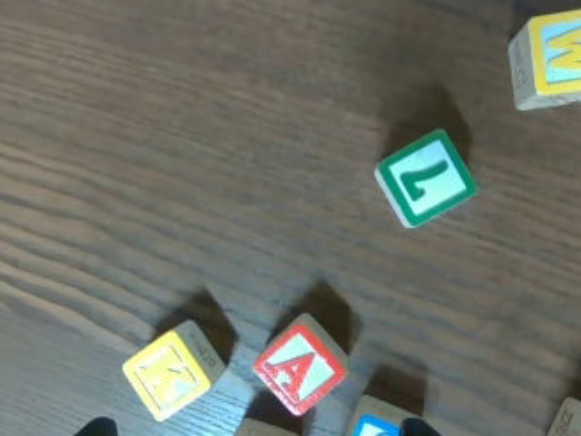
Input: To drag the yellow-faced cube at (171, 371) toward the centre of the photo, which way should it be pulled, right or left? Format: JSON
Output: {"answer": "right"}
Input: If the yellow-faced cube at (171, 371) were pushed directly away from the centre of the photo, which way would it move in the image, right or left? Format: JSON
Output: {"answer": "left"}
